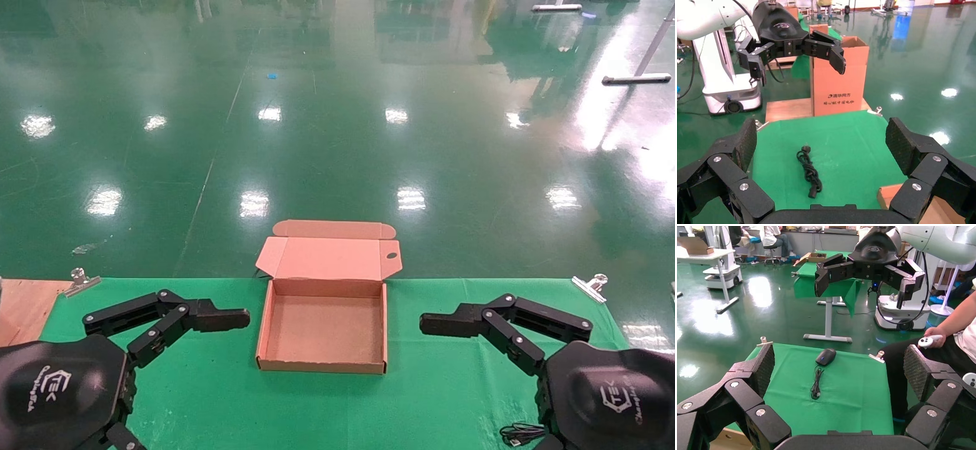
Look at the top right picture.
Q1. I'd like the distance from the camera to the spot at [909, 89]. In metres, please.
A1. About 2.3 m

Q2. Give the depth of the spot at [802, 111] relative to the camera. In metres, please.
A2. About 2.0 m

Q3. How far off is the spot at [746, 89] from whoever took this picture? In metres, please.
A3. About 2.0 m

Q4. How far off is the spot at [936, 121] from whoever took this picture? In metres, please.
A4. About 1.9 m

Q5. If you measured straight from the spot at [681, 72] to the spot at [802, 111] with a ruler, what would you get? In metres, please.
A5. About 2.1 m

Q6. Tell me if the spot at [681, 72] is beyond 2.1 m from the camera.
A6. Yes

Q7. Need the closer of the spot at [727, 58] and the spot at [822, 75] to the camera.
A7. The spot at [822, 75]

